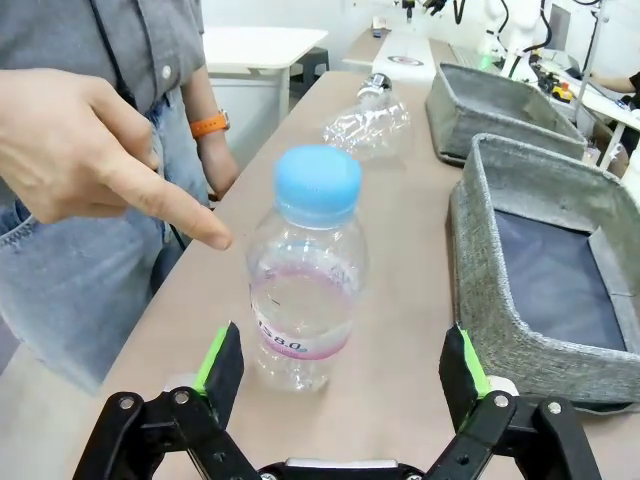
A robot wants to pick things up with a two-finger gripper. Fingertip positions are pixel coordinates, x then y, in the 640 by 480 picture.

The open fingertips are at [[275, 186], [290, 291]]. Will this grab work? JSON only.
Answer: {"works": true}

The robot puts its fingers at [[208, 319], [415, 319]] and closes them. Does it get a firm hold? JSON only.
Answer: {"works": false, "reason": "misses"}

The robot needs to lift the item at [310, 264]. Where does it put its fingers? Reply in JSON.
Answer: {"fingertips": [[228, 231], [393, 229]]}

